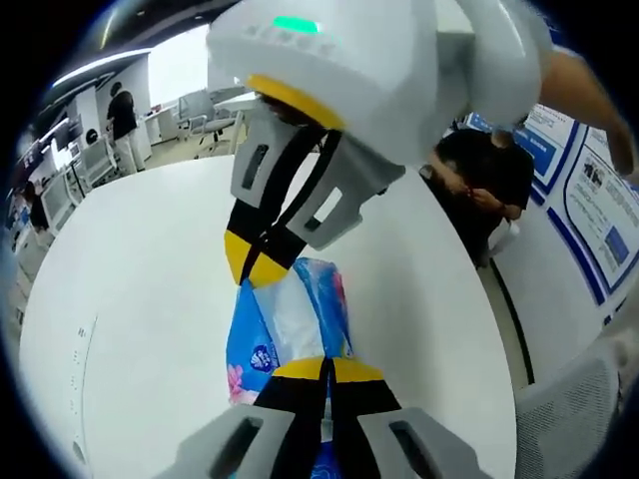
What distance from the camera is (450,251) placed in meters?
0.288

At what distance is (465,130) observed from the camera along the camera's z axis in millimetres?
801

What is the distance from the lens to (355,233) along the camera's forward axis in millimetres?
289

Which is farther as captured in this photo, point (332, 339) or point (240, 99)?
point (240, 99)

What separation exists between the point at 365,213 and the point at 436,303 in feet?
0.573

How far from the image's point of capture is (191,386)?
14.1cm

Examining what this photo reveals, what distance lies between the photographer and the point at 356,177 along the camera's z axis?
93mm

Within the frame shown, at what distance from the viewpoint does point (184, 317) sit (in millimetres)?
184

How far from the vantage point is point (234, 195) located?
10.6 centimetres

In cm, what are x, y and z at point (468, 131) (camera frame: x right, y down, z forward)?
(74.9, -70.0, 78.6)

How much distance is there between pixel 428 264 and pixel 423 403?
0.587ft

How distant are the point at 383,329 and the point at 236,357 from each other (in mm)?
143

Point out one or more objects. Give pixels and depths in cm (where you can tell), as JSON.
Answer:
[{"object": "white round table", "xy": [140, 259]}, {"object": "grey chair", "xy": [569, 399]}, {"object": "soft blue tissue pack", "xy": [291, 319], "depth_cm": 13.8}]

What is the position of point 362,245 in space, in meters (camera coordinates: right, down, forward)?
(0.044, -0.020, 0.274)

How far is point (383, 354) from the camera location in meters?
0.185

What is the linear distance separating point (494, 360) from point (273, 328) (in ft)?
0.845

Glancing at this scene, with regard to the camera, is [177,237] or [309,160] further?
[309,160]

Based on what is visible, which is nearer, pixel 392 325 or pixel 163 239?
pixel 392 325
